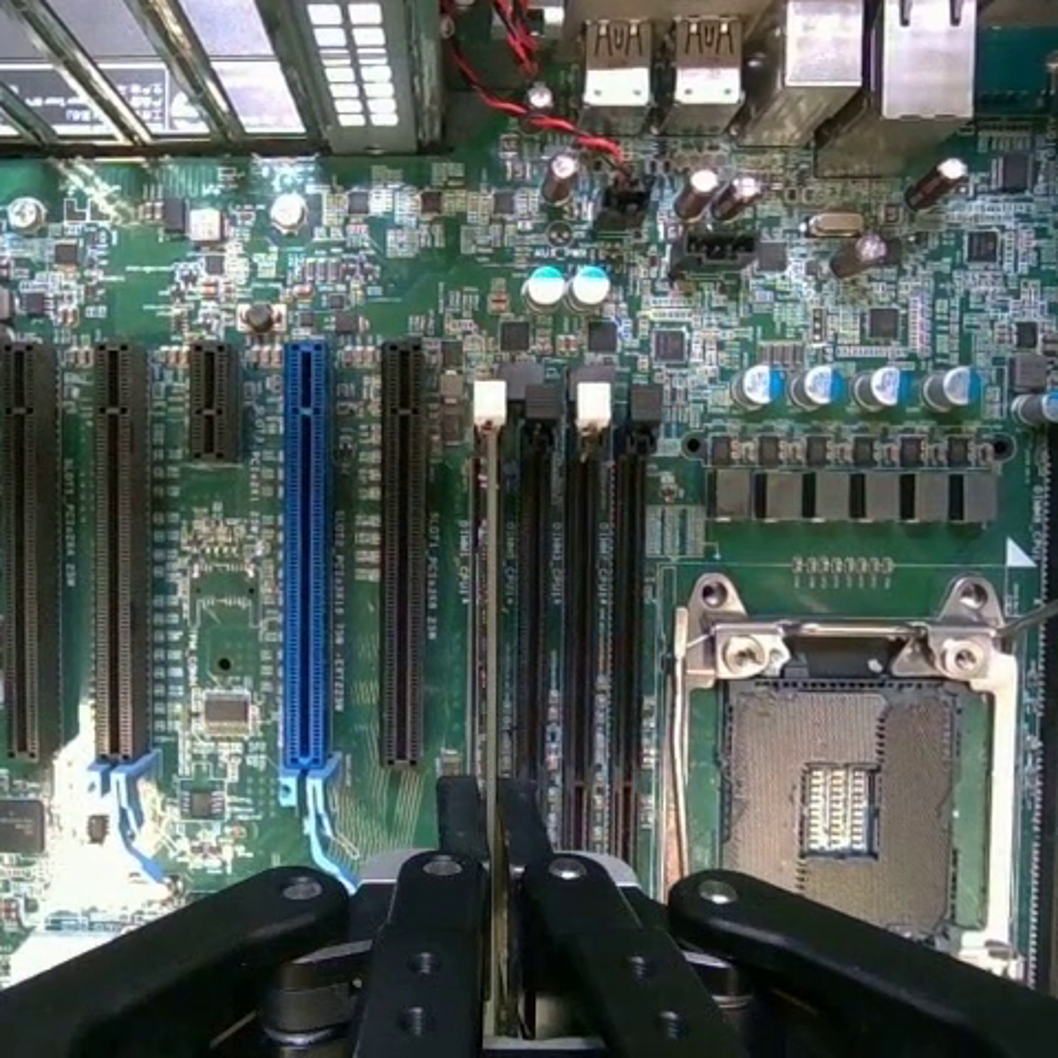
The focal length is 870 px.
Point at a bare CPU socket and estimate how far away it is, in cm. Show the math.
Position in the image: (838, 770)
Edge pixels: (728, 805), (986, 809)
Apparent size = sqrt((986 - 728)^2 + (809 - 805)^2) = 258 px
Real size ≈ 5.7 cm
Depth = focal length * real size / apparent size = 870 * 5.7 / 258 = 19.2 cm
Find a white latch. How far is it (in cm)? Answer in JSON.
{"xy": [490, 400], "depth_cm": 17.2}
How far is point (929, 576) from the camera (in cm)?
18.7
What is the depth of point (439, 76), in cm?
16.2
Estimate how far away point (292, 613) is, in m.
0.185
